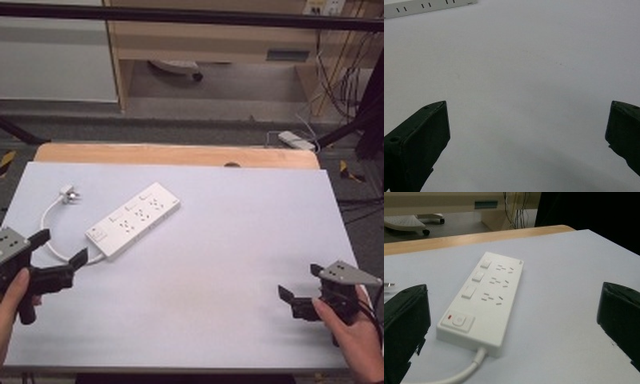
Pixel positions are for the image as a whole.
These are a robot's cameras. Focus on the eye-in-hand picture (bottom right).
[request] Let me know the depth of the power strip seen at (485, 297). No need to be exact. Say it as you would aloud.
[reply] Two hundred ninety-one millimetres
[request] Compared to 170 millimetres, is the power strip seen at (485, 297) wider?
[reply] No
